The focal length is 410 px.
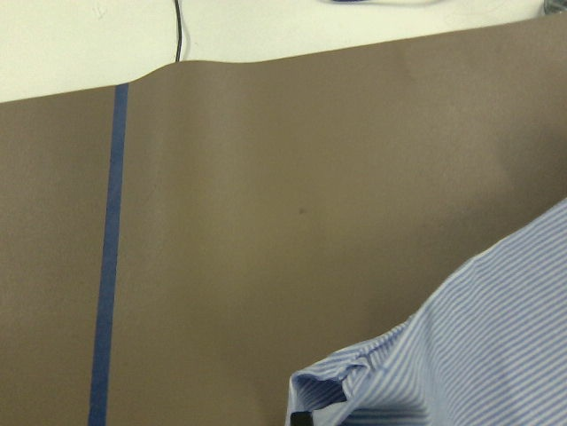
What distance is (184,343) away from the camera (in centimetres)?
22.6

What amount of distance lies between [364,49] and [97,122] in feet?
0.634

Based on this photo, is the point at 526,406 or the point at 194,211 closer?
the point at 526,406

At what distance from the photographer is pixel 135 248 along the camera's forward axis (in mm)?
250

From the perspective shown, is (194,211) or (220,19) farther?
(220,19)

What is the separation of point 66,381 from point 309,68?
243 mm

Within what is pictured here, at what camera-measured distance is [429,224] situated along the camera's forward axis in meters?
0.237

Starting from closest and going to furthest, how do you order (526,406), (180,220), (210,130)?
(526,406)
(180,220)
(210,130)

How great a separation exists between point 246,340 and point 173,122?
0.502 feet

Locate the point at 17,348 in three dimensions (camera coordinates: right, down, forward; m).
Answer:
(-0.153, 0.076, 0.235)

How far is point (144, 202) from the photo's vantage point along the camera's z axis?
26.1 centimetres

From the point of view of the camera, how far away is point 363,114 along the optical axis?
268 millimetres

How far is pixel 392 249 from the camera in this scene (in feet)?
0.768

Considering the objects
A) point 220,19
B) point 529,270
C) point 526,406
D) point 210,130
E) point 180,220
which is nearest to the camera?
point 526,406

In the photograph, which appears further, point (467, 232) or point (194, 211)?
point (194, 211)

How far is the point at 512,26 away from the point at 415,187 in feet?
0.458

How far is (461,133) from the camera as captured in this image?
0.838 ft

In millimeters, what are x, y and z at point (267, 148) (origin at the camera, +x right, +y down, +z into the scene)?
(-10, -43, 266)

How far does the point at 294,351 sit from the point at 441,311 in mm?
78

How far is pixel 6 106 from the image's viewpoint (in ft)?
0.995

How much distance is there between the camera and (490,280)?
0.669ft

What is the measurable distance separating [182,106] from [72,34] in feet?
0.929

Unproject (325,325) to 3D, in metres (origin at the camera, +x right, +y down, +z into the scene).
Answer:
(0.022, 0.059, 0.223)
